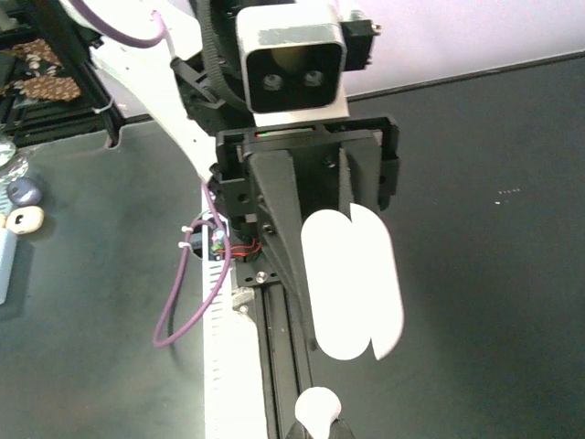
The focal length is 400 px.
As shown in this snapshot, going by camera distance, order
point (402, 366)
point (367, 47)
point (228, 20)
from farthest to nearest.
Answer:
point (402, 366), point (228, 20), point (367, 47)

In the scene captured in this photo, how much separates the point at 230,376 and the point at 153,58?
0.37 meters

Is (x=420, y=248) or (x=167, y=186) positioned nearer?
(x=420, y=248)

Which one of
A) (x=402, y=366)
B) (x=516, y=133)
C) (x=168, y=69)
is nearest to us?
(x=168, y=69)

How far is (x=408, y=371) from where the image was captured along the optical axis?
455 mm

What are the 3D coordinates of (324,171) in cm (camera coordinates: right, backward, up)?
(1.7, -20.8, 2.5)

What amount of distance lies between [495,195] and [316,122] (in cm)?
46.7

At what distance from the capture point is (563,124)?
627mm

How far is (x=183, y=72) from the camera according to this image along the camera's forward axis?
0.33 m

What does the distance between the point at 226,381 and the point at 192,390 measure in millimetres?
42

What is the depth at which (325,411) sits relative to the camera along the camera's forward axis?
0.10m

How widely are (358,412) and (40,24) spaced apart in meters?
0.70

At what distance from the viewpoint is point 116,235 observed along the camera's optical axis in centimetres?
62.8

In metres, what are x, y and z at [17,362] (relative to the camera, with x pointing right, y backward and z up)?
(-0.362, -0.533, -0.189)

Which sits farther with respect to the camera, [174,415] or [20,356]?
[20,356]

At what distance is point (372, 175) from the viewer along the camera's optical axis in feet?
0.64

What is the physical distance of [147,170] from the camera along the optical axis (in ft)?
2.29

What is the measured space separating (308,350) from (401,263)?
0.17 metres

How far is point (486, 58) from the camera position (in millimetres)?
758

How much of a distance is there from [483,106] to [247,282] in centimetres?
50.6

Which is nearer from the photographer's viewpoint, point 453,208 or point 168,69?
point 168,69

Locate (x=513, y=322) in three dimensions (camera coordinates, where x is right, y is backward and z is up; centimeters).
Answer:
(26.9, -46.7, -12.5)

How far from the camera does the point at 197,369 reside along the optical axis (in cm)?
49.3
